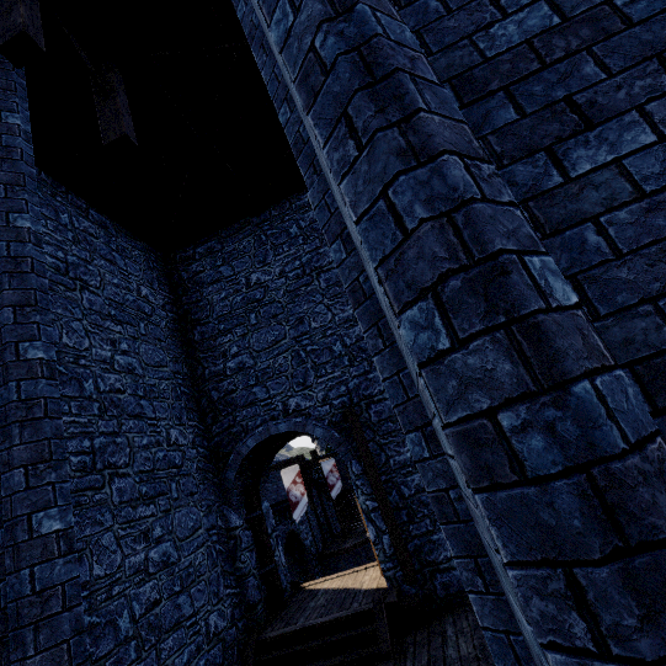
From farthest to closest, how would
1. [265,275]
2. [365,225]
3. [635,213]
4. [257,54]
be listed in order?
[265,275] > [257,54] > [635,213] > [365,225]

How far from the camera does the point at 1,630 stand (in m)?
2.71

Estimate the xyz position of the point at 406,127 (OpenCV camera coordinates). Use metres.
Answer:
(0.23, -0.66, 1.30)

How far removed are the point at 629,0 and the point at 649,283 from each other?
4.41 ft

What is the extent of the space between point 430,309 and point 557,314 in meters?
0.33

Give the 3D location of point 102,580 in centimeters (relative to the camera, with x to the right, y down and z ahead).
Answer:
(-316, 339, 518)

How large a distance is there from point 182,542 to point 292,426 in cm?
314

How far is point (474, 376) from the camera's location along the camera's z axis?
3.59 ft

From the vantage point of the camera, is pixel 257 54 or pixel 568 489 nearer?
pixel 568 489

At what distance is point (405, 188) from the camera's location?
4.04 ft

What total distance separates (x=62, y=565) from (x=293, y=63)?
3.71 m

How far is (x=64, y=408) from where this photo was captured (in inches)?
223

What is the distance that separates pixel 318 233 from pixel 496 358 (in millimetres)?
9544

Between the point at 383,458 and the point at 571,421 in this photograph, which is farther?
the point at 383,458

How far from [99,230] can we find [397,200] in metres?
9.04

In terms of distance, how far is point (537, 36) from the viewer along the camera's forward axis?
1.91 m

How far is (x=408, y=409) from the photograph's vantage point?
8.47ft

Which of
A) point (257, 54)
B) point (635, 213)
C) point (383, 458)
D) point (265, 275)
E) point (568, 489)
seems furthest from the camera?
point (265, 275)

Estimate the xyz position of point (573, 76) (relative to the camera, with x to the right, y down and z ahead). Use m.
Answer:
(1.05, -1.13, 1.81)

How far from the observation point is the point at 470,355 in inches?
43.3

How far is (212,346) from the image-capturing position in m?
10.0

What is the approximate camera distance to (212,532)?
8.03 meters
